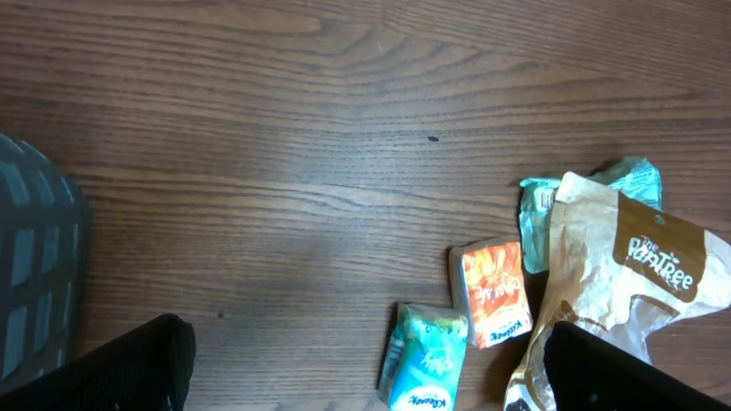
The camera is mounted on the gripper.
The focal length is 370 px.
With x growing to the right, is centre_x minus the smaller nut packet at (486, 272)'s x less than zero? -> yes
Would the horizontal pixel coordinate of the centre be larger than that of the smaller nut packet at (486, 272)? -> no
